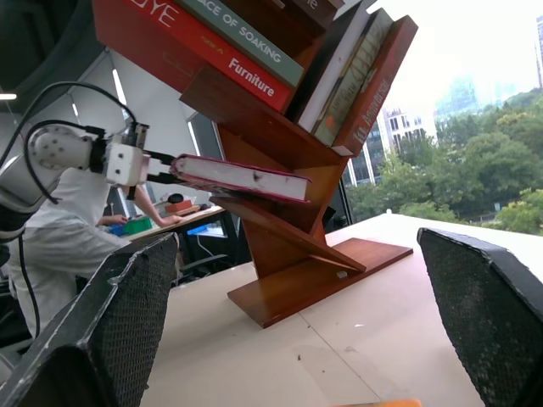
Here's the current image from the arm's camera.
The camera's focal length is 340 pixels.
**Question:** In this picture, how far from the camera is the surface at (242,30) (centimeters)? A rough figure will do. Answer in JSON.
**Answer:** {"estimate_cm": 38}

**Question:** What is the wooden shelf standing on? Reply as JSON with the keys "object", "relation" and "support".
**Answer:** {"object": "wooden shelf", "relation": "on", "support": "white table"}

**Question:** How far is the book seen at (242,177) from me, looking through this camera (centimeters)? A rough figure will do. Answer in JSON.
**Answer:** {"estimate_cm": 40}

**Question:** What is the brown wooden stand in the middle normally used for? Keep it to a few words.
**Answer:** Holding and displaying books

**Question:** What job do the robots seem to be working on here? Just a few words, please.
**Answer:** Handling books at a small bookshelf

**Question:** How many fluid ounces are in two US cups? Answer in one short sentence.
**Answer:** Two US cups hold 16 US fluid ounces.

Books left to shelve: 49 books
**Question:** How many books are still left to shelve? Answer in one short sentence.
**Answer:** There are 49 books left to shelve.

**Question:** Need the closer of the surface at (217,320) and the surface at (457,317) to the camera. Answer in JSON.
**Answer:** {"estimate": "surface at (457,317)"}

